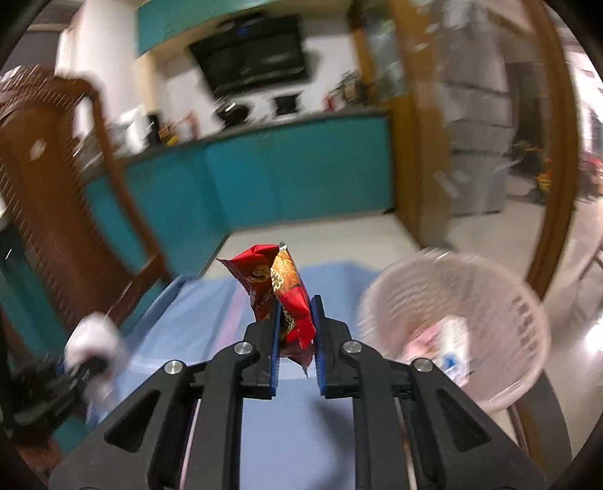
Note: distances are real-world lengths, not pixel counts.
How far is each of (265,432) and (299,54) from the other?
2092 millimetres

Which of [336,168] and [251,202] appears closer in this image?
[336,168]

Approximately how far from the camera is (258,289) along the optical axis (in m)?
0.13

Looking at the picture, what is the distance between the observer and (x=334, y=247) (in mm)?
1391

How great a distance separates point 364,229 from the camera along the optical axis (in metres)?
1.54

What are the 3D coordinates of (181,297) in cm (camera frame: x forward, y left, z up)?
(46.3, 26.3, -11.8)

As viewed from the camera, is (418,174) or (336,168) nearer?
(418,174)

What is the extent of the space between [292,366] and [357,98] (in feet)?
6.32

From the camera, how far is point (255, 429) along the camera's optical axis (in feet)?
0.66

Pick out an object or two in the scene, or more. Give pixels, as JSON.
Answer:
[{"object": "white bag", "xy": [94, 343]}, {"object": "basket", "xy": [501, 339]}]

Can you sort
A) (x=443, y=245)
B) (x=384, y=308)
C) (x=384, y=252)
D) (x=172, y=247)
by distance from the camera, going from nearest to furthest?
(x=384, y=308) → (x=443, y=245) → (x=172, y=247) → (x=384, y=252)

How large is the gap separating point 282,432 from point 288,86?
2137 millimetres

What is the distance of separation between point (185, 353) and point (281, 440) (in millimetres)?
218

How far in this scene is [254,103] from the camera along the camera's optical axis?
1652 mm

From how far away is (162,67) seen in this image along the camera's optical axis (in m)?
1.44

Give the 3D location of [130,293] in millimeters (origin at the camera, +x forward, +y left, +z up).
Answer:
(349, 319, -92)

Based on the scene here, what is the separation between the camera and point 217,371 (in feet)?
0.20

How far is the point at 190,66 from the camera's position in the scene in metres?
1.53
